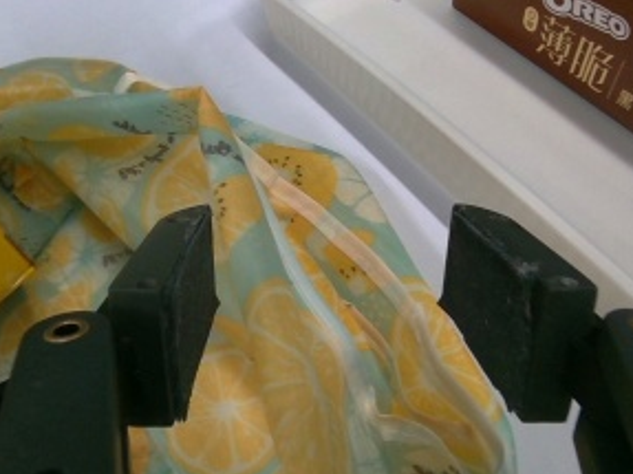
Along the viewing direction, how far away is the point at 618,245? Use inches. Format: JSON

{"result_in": 7.3}

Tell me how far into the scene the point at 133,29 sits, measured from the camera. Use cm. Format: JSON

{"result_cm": 31.2}

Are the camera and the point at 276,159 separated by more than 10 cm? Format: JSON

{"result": true}

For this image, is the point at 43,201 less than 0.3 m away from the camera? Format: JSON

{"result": true}

